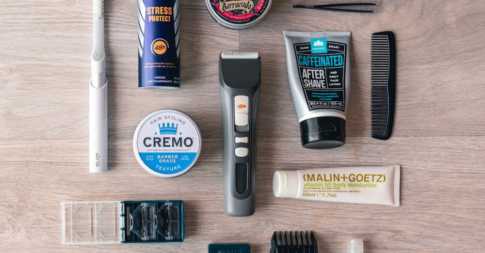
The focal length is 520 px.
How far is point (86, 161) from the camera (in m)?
0.563
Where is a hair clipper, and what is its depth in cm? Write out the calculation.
Location: (239, 129)
Edges: (239, 214), (240, 52)
Span in pixels = sqrt((240 - 239)^2 + (214 - 52)^2) = 162 px
True span: about 16.9 cm
Depth = focal length * true span / span in pixels = 520 * 16.9 / 162 = 54.2 cm
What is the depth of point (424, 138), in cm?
57.8
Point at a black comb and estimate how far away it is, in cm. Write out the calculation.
Location: (382, 84)
Edges: (382, 138), (383, 32)
Span in pixels = sqrt((383 - 382)^2 + (138 - 32)^2) = 106 px
True span: about 11.9 cm
Depth = focal length * true span / span in pixels = 520 * 11.9 / 106 = 58.4 cm
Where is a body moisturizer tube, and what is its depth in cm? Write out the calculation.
Location: (341, 184)
Edges: (273, 183), (398, 185)
Span in pixels = sqrt((398 - 273)^2 + (185 - 183)^2) = 125 px
True span: about 13.6 cm
Depth = focal length * true span / span in pixels = 520 * 13.6 / 125 = 56.6 cm
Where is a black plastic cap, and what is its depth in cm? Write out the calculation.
Location: (323, 132)
Edges: (300, 134), (345, 131)
Span in pixels = sqrt((345 - 300)^2 + (134 - 131)^2) = 45 px
True span: about 4.6 cm
Depth = focal length * true span / span in pixels = 520 * 4.6 / 45 = 53.2 cm
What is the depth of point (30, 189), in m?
0.558
